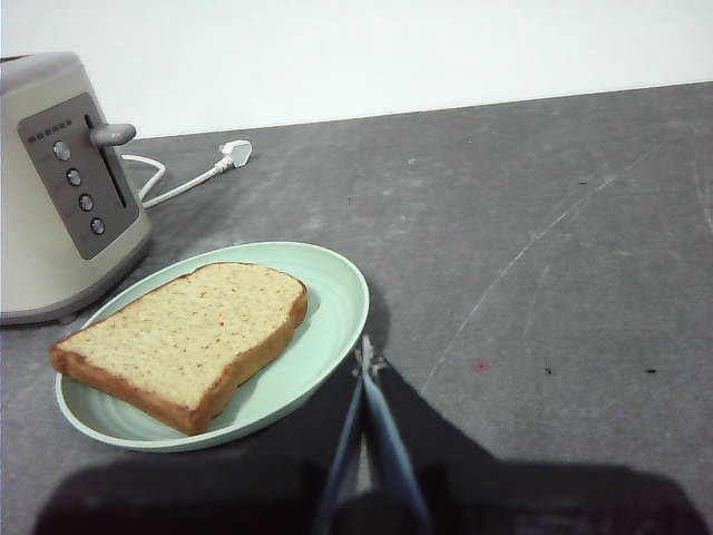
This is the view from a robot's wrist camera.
Q1. Give a pixel on the bread, and its distance along the optical axis in inches. Not visible? Then just say 'NOT_FOUND'.
A1. column 184, row 336, 12.4 in

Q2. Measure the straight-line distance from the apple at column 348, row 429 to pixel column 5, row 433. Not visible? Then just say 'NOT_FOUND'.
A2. NOT_FOUND

Q3. How far away from the viewer does pixel column 574, row 415 sit?
A3. 10.0 in

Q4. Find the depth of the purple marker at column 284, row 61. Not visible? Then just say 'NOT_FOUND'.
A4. NOT_FOUND

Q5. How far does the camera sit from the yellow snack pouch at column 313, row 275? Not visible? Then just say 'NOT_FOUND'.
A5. NOT_FOUND

Q6. Camera distance of pixel column 68, row 41?
A6. 30.2 in

